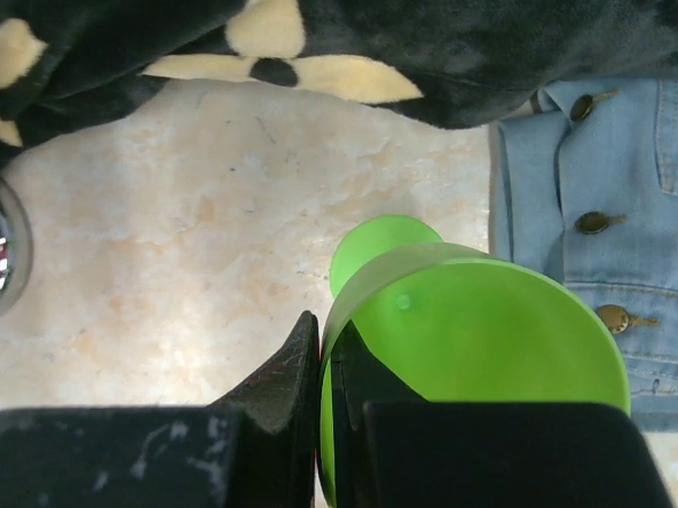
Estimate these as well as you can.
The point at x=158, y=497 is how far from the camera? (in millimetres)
30 mm
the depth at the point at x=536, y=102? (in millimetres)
301 mm
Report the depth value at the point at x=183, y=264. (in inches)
14.1 in
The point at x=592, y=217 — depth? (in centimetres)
27.8 cm
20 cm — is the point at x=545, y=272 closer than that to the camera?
no
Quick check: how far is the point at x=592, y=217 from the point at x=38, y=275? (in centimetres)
42.7 cm
